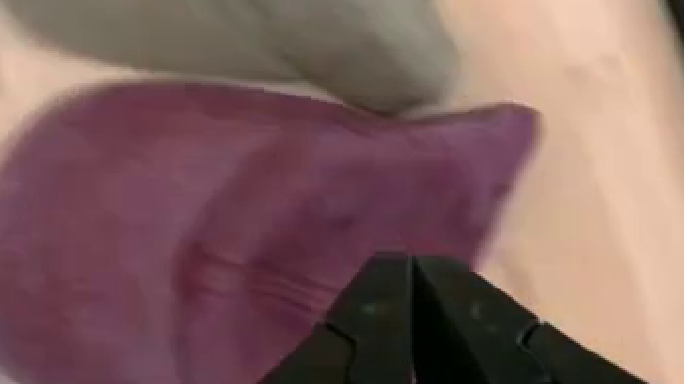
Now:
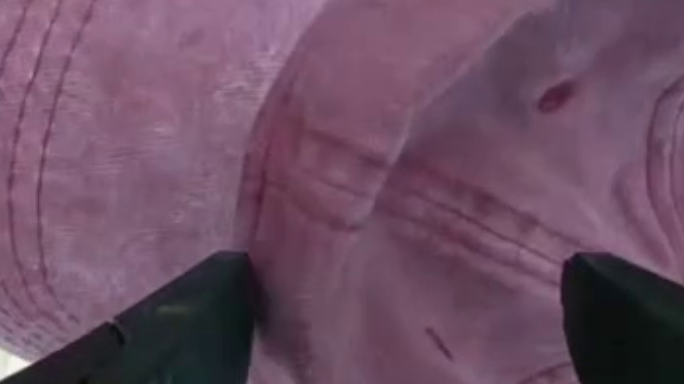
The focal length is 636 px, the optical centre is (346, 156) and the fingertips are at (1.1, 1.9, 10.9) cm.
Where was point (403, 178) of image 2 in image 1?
[259, 275]
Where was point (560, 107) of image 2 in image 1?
[350, 228]
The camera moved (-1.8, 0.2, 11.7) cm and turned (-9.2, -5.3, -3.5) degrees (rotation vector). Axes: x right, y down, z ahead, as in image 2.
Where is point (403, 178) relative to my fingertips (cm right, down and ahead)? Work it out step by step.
Same point in image 1: (259, 275)
Lens distortion: small
Without the rotation = (259, 275) rotated by (9.2, 5.3, 3.5) degrees = (316, 167)
Shift in x = 316 - 403 = -87 px
Pixels from centre = 316 - 346 = -30 px
Depth = (focal length * move right - pixels from centre * move ahead) / shift = (636 * (-1.8) - (-30) * 11.7) / (-87) = (-1144.8 - (-351)) / (-87) = -793.8 / (-87) = 9.1 cm
Right of the camera = (x - centre x) * depth / focal length = (403 - 346) * 9.1 / 636 = 0.8 cm
Down from the camera = (y - centre y) * depth / focal length = (178 - 156) * 9.1 / 636 = 0.3 cm
From the fingertips = (right, down, depth) - fingertips = (0.8, 0.3, 9.1) - (1.1, 1.9, 10.9) = (-0.3, -1.6, -1.8) cm
Between the fingers? no
